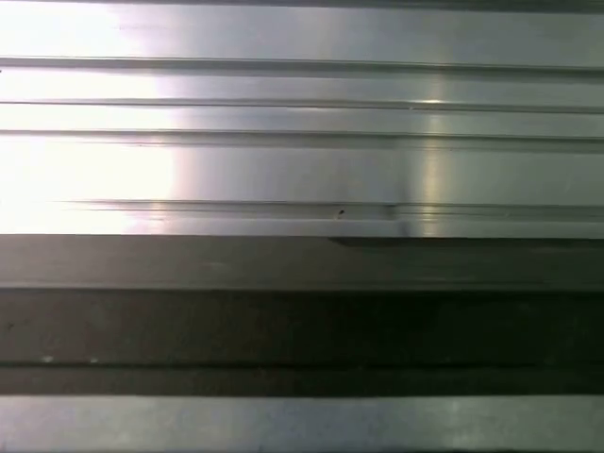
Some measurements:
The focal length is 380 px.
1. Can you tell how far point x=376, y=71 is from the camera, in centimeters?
About 20.5 centimeters from the camera.
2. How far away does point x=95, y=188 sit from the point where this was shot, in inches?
Its depth is about 8.3 inches.
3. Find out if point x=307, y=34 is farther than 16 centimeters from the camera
Yes.
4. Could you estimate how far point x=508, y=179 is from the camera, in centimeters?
Around 21.7 centimeters.
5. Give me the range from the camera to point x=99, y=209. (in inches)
8.5 inches from the camera.
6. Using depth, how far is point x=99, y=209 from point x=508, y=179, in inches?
9.4 inches
